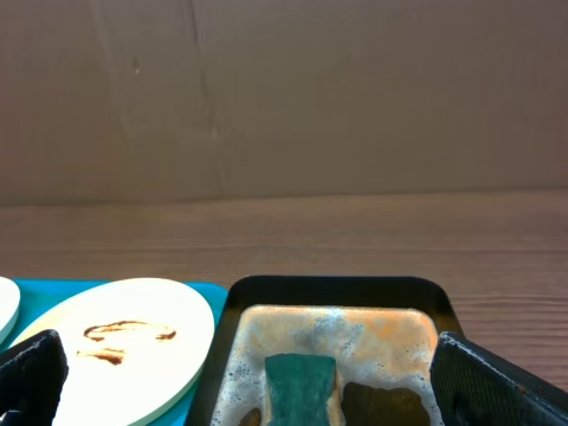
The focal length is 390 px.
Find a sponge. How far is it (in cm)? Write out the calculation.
Pixel: (299, 385)
Edge pixels: (268, 389), (335, 389)
Size in the image = 335 − 268 = 67 px
Actual size ≈ 4.7 cm
Distance = focal length × actual size ÷ size in the image = 390 × 4.7 ÷ 67 = 27.4 cm
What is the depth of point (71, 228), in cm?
62.5
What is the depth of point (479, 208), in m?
0.525
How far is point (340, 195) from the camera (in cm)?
61.6
